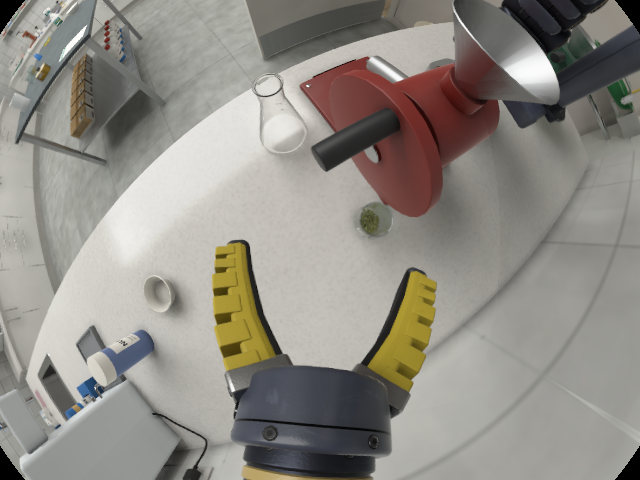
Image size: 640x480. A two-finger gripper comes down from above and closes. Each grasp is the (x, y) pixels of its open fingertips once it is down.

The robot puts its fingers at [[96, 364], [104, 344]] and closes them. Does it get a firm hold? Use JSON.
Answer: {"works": true}

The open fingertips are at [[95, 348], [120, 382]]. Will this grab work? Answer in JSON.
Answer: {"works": true}

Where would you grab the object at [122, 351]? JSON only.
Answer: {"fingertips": [[96, 346], [119, 383]]}

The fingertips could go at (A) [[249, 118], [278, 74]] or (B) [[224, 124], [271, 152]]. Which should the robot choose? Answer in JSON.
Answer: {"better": "A", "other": "misses"}

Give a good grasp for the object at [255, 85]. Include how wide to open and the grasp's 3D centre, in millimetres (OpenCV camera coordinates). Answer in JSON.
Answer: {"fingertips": [[252, 112], [296, 97]], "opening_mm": 59, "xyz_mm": [-57, -171, 250]}

